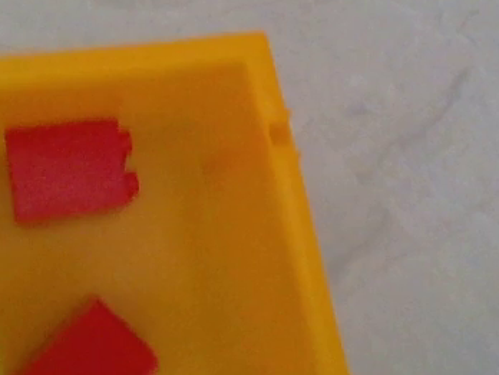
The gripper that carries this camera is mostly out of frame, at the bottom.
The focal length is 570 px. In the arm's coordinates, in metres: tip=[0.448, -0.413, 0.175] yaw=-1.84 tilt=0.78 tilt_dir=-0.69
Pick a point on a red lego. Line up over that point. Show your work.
Red lego: at (95, 365)
Going straight down, the gripper lands at: (135, 326)
Error right in the image ≈ -0.017 m
Error up in the image ≈ -0.011 m
Image right, in the arm's axes = (cos(yaw), sin(yaw)) = (cos(-1.84), sin(-1.84)) = (-0.266, -0.964)
Image up, in the arm's axes = (-sin(yaw), cos(yaw)) = (0.964, -0.266)
Move = error right × image right + error up × image up = -0.017 × (-0.266, -0.964) + (-0.011) × (0.964, -0.266) = (-0.006, 0.019) m
Target = tip + move = (0.448, -0.413) + (-0.006, 0.019) = (0.442, -0.394) m
Length of the move = √((-0.006)² + 0.019²) = 0.01992 m
Lined up to begin with (within 0.02 m)? 0.01992 < 0.02, so yes
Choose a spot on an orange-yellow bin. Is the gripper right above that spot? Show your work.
Orange-yellow bin: at (210, 265)
Going straight down, the gripper lands at: (135, 326)
Error right in the image ≈ 0.031 m
Error up in the image ≈ 0.024 m
Image right, in the arm's axes = (cos(yaw), sin(yaw)) = (cos(-1.84), sin(-1.84)) = (-0.266, -0.964)
Image up, in the arm's axes = (-sin(yaw), cos(yaw)) = (0.964, -0.266)
Move = error right × image right + error up × image up = 0.031 × (-0.266, -0.964) + 0.024 × (0.964, -0.266) = (0.015, -0.036) m
Target = tip + move = (0.448, -0.413) + (0.015, -0.036) = (0.463, -0.449) m
Length of the move = √(0.015² + (-0.036)²) = 0.039 m
Lined up (within 0.02 m)? 0.039 ≥ 0.02, so no
